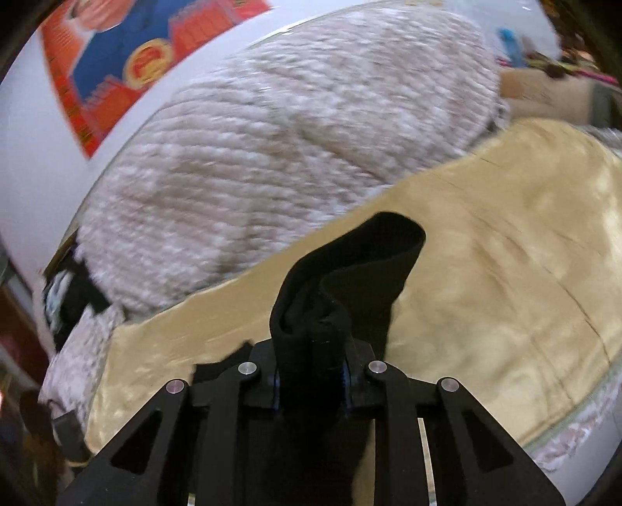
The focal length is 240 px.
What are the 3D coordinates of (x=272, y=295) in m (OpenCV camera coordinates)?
(-0.065, 0.061, 0.414)

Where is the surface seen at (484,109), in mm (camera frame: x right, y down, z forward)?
(479, -413, 420)

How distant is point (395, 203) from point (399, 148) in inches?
6.97

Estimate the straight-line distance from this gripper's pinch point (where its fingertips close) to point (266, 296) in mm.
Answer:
306

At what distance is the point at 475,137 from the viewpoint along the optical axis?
0.458 meters

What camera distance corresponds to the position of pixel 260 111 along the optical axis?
406 millimetres

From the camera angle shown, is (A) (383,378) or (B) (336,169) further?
(B) (336,169)

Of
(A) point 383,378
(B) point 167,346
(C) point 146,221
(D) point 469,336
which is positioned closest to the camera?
(A) point 383,378

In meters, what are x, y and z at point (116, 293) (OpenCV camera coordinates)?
(-0.651, 0.109, 0.608)

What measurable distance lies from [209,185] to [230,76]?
0.850 feet

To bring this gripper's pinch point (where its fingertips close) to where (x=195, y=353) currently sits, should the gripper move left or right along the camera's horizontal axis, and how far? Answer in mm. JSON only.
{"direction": "left", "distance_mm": 217}

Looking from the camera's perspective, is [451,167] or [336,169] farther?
[336,169]

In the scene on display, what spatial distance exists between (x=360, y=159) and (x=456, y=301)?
381mm

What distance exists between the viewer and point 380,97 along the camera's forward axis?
436mm

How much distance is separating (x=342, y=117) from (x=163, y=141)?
424 mm

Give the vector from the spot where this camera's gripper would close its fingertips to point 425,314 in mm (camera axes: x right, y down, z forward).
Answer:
(124, 21, 101)

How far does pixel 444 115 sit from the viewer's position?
455 mm

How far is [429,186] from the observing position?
1.245ft

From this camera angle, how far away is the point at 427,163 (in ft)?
1.674

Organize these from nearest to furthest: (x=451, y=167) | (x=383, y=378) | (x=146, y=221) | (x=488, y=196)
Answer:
1. (x=383, y=378)
2. (x=488, y=196)
3. (x=451, y=167)
4. (x=146, y=221)

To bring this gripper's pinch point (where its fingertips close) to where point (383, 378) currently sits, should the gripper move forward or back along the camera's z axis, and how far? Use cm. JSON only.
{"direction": "back", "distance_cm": 5.9}

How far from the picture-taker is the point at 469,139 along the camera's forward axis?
0.467 metres

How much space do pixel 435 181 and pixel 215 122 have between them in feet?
1.503

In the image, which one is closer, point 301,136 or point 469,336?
point 469,336

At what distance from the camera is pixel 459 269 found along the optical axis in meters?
0.245

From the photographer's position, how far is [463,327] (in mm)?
192

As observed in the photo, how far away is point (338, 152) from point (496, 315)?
1.416 ft
